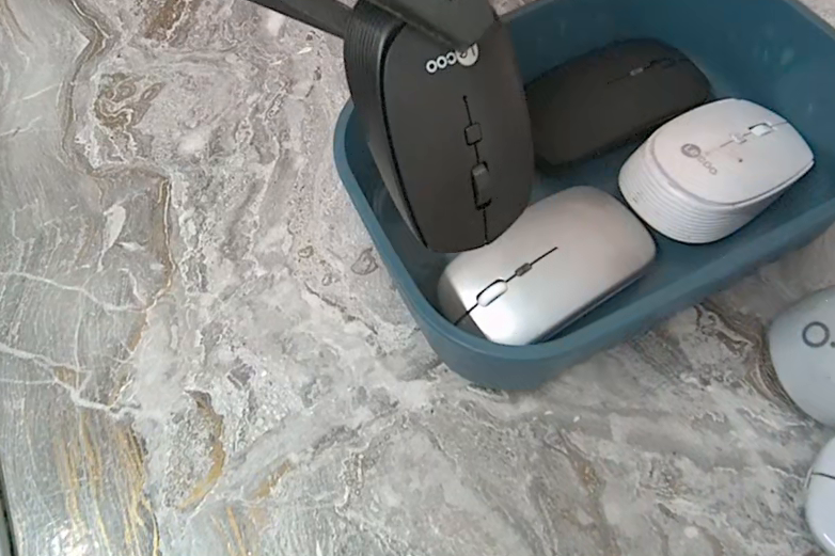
Query: Hey, how wide's the black mouse at (x=440, y=101)? Report lengths in inches. Digits only.
Result: 2.3
Query: What is the distance between the camera and the silver mouse at (x=518, y=288)? Report lengths in inches. Digits only.
Result: 13.4
Query: I'd like the distance from the camera to the storage box at (x=703, y=3). Report lengths in inches. Digits only.
Result: 15.5
